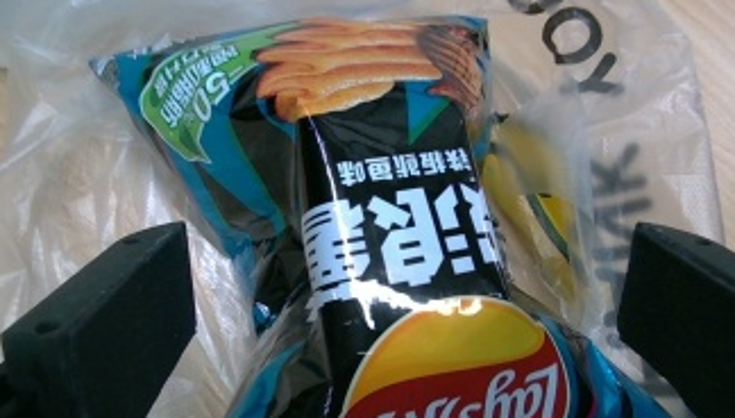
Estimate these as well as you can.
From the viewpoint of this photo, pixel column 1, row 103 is 20.9 cm away.
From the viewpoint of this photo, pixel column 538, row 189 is 22.6 cm away.
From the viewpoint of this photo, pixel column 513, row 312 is 11.5 cm away.
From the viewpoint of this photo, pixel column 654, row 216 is 19.2 cm away.
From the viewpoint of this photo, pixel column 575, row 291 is 21.3 cm away.
